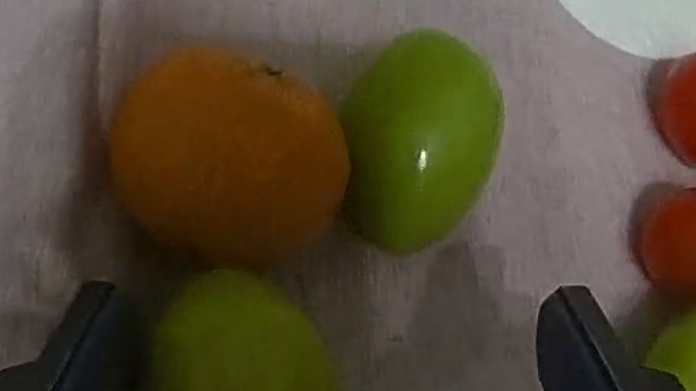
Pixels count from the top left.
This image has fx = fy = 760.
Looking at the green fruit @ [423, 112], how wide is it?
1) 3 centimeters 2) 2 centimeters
1
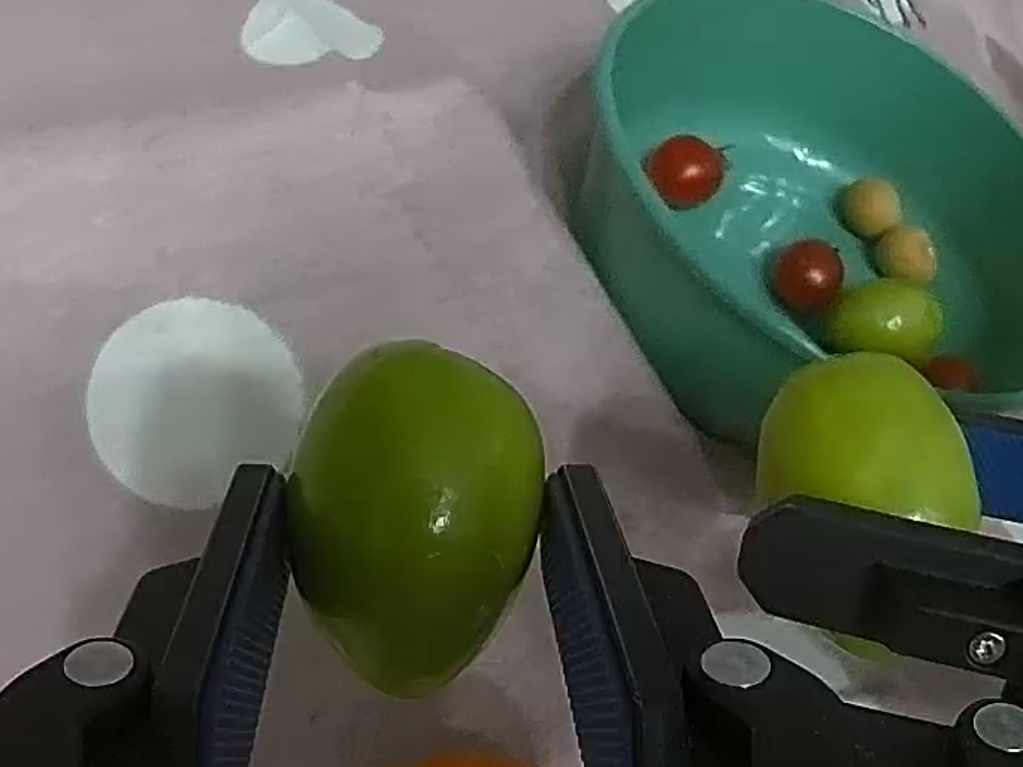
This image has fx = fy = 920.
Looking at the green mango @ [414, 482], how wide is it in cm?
3 centimeters
